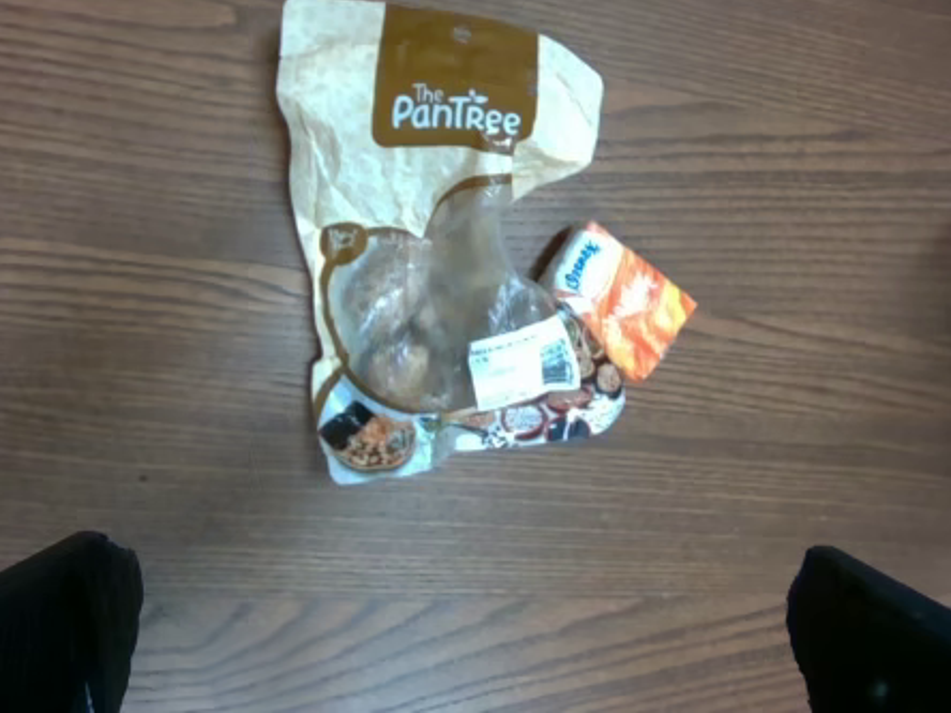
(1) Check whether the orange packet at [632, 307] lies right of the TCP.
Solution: yep
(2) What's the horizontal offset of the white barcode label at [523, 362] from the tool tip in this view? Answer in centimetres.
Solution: 3.0 cm to the right to line up with the white barcode label at [523, 362].
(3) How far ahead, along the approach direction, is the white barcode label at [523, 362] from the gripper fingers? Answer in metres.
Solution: Still 0.200 m.
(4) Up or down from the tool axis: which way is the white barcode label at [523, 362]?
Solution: In the gripper's own frame, pointing straight at the white barcode label at [523, 362] requires the gripper to move down.
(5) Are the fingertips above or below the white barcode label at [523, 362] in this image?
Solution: In the image, the fingertips are below the white barcode label at [523, 362].
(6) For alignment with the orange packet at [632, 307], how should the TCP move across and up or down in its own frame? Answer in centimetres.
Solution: The alignment correction needed for the orange packet at [632, 307] in gripper coordinates is 8.9 cm to the right and 7.2 cm down.
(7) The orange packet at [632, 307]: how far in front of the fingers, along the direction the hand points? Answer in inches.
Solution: Estimated 9.8 in.
